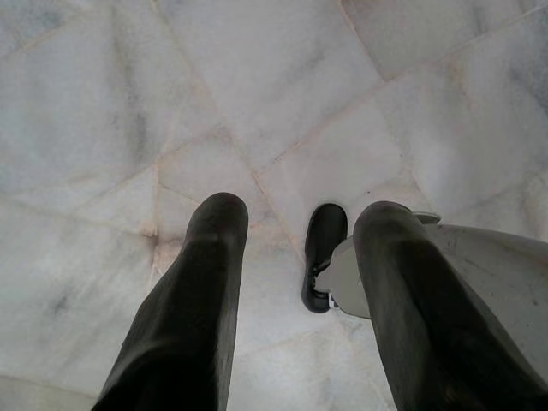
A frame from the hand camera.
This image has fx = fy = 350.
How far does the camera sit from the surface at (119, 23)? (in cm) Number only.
64.6
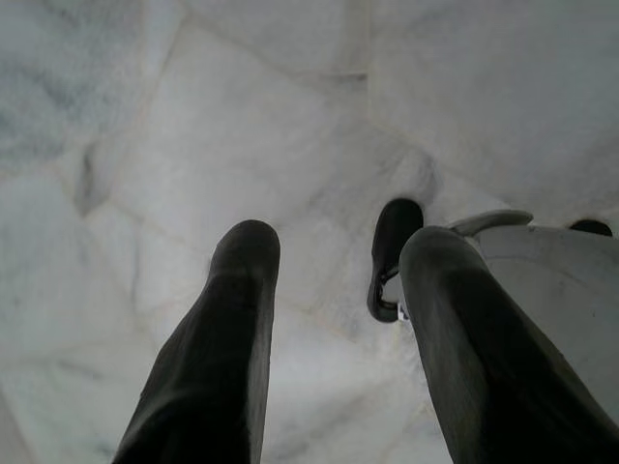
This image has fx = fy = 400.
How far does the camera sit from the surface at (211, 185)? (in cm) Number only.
63.1
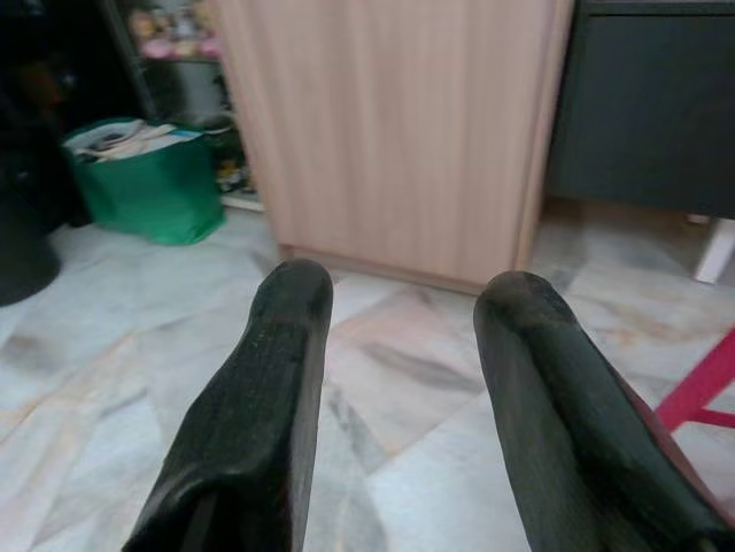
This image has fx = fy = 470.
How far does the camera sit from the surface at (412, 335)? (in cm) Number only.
99.5
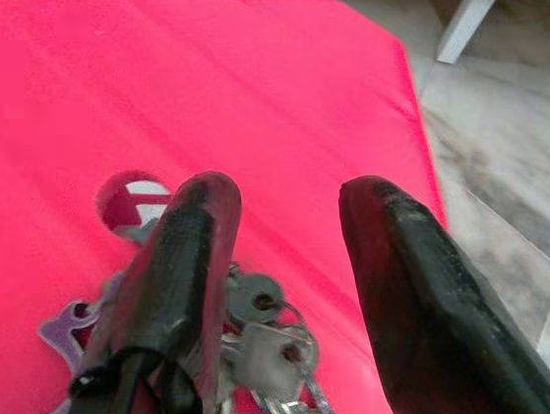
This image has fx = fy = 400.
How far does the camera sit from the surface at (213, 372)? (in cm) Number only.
6.9
